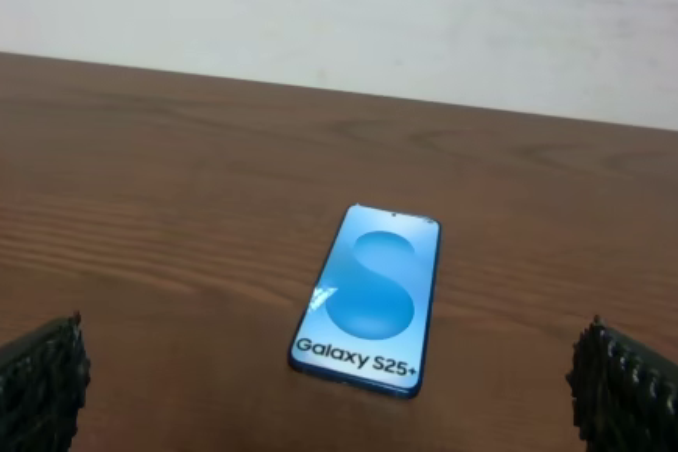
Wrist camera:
How far away does the phone sit from the point where this was shot? Roughly is fine.

291 mm.

How wide do my fingers need to spread to hold the phone? Roughly is fine.

74 mm.

